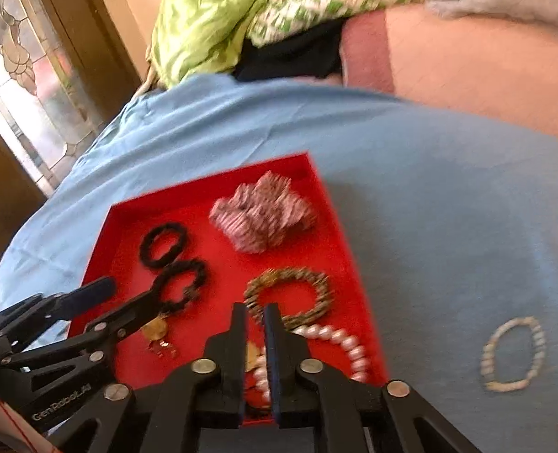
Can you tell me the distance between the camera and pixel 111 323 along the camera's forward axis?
0.126m

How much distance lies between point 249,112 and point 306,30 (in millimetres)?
227

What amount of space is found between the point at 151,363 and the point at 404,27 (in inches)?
22.87

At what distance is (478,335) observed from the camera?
0.152 m

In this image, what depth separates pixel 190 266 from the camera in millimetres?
239

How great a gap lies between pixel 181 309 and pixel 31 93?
3.175 feet

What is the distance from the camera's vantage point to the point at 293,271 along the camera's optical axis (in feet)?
0.707

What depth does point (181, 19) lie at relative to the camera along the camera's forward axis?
1.630 ft

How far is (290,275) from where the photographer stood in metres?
0.215

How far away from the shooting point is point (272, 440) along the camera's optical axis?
0.137m

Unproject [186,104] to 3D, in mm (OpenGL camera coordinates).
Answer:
(-193, 266, -542)

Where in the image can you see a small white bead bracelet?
(515, 355)

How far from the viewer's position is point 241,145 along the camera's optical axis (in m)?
0.380

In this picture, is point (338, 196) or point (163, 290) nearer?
point (163, 290)

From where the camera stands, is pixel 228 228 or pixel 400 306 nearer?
pixel 400 306

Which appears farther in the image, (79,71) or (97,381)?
(79,71)

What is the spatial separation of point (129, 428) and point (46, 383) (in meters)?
0.071

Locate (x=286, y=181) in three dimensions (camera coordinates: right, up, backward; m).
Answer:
(0.007, 0.043, -0.267)
